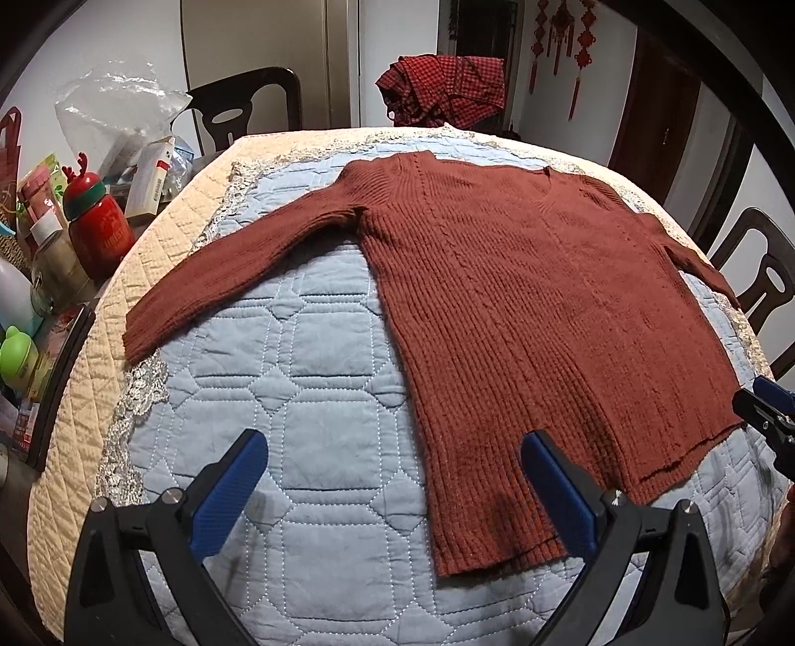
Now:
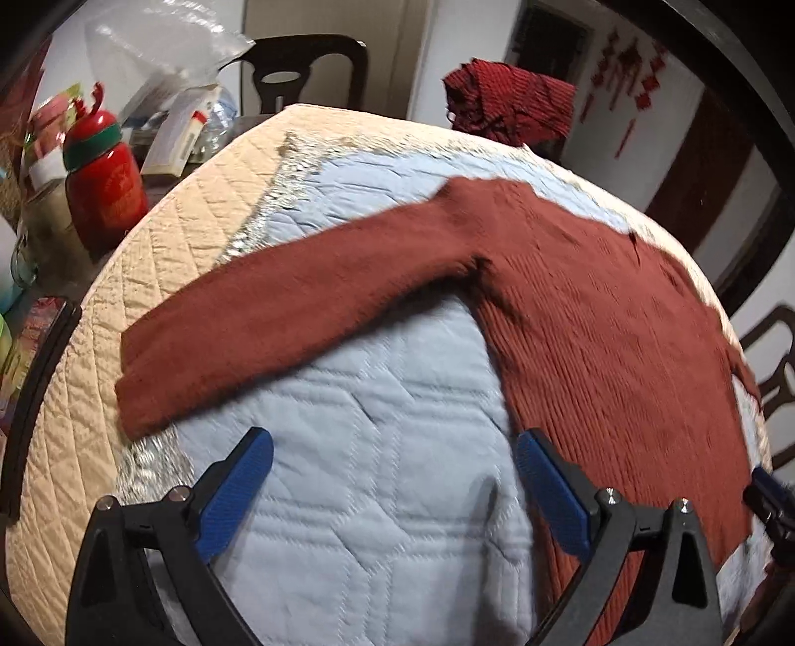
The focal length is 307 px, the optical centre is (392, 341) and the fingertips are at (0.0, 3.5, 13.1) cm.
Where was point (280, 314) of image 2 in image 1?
[224, 272]
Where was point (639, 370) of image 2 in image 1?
[529, 262]
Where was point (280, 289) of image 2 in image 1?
[225, 260]
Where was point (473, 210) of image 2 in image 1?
[366, 181]
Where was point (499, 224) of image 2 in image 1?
[390, 185]
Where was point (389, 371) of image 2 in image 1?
[292, 290]
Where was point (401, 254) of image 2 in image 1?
[301, 220]
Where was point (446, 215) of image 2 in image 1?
[345, 190]
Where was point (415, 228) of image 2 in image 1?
[320, 205]
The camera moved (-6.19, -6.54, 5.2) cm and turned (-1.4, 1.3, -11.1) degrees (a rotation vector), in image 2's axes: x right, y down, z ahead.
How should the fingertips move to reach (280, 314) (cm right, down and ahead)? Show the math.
Match in image 1: (224, 272)
Lens distortion: too large to triangulate
Depth by eye ≈ 13.9 cm
Right of the camera ≈ -5.3 cm
Down from the camera ≈ -1.3 cm
From the fingertips = (right, down, depth) - fingertips = (-5.3, -1.3, 13.9) - (0.0, 3.5, 13.1) = (-5.3, -4.8, 0.8) cm
Between the fingers? no
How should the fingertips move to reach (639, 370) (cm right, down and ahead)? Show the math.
Match in image 1: (529, 262)
Lens distortion: too large to triangulate
Depth by eye ≈ 16.1 cm
Right of the camera ≈ 17.1 cm
Down from the camera ≈ 2.0 cm
From the fingertips = (right, down, depth) - fingertips = (17.1, 2.0, 16.1) - (0.0, 3.5, 13.1) = (17.1, -1.5, 3.0) cm
Between the fingers? no
